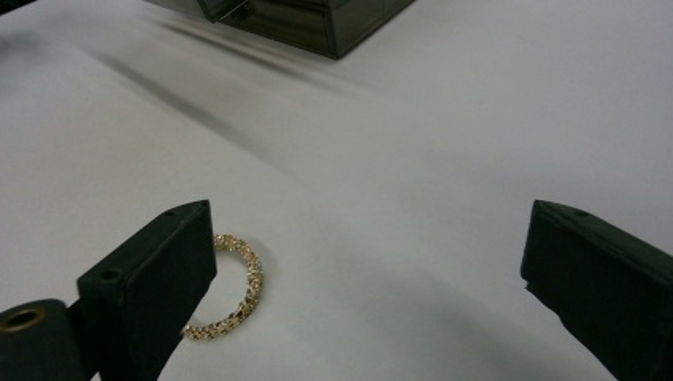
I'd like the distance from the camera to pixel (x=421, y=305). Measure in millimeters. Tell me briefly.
Roughly 133 mm.
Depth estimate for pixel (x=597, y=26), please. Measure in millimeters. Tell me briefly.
Estimated at 228 mm.
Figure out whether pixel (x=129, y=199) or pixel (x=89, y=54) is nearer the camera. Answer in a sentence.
Pixel (x=129, y=199) is the nearer one.
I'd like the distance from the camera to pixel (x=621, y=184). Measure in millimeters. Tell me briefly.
152 mm.
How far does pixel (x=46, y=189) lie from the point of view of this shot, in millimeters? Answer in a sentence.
I'd estimate 216 mm.
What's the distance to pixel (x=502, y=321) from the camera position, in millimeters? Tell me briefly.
About 125 mm from the camera.
